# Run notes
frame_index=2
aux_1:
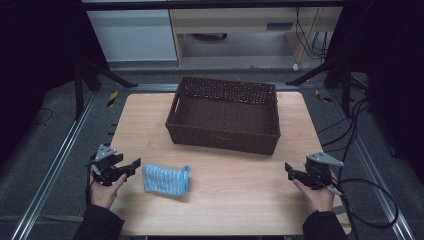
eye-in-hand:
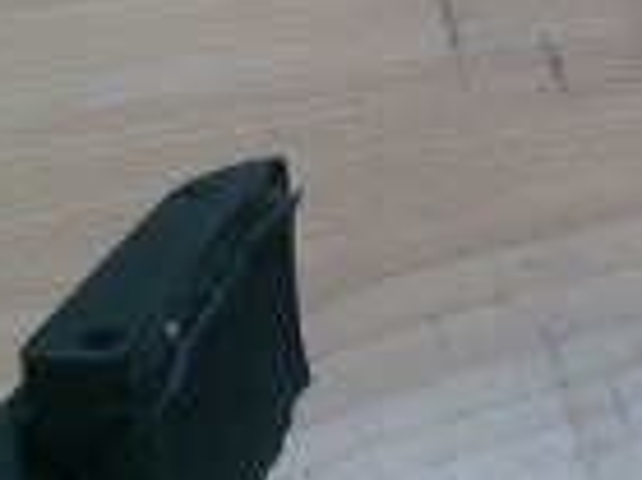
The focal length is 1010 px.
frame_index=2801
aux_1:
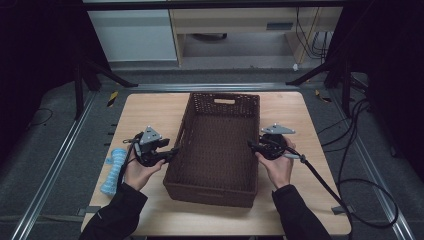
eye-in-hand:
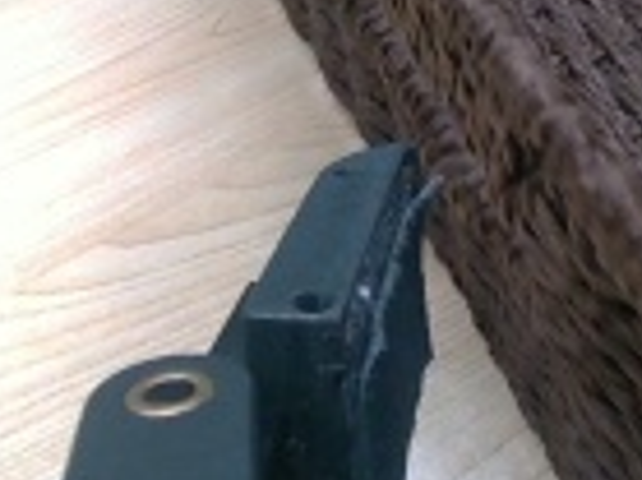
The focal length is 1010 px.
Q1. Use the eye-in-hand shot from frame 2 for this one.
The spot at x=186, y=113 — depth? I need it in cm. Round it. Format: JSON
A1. {"estimate_cm": 22}

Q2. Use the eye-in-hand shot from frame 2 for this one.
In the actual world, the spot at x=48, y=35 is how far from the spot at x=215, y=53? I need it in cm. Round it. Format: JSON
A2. {"estimate_cm": 4}

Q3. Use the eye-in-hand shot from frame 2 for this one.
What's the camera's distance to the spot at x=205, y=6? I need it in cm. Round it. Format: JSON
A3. {"estimate_cm": 23}

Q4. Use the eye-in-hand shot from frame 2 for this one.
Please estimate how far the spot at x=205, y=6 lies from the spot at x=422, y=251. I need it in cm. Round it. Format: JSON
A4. {"estimate_cm": 8}

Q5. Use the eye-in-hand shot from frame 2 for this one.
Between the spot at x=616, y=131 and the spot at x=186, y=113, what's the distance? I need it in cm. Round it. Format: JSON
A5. {"estimate_cm": 9}

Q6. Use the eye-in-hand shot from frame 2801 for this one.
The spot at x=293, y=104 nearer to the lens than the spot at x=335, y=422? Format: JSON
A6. {"estimate": false}

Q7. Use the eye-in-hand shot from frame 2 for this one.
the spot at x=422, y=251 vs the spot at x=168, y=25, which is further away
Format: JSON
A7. {"estimate": "spot at x=168, y=25"}

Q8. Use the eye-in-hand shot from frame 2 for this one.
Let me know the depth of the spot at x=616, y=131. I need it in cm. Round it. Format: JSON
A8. {"estimate_cm": 21}

